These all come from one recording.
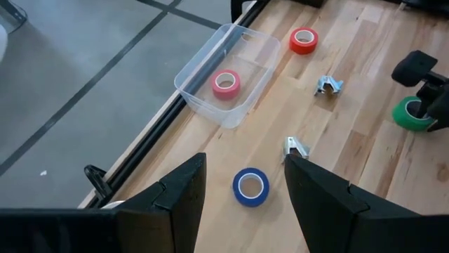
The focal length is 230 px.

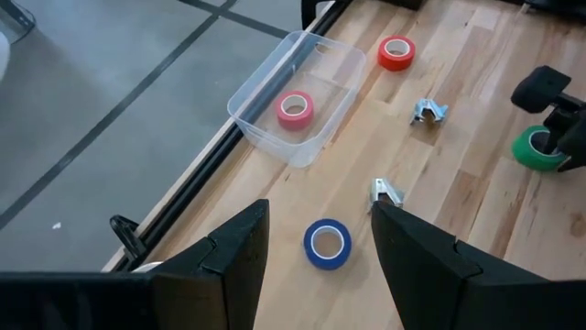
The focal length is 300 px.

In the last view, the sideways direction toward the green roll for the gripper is right.
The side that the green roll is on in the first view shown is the right.
